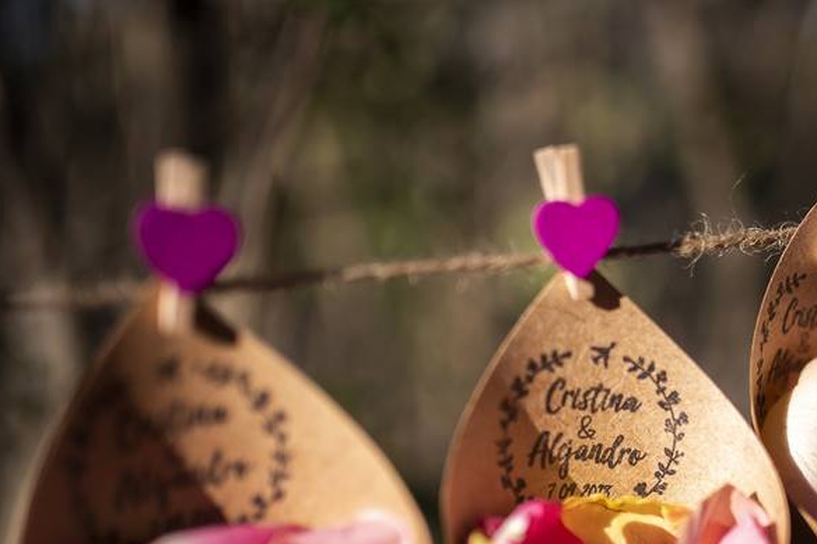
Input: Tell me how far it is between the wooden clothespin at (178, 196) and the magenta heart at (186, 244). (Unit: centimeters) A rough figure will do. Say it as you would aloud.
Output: one centimetre
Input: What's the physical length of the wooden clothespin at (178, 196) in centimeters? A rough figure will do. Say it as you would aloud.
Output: three centimetres
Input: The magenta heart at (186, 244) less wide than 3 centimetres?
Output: yep
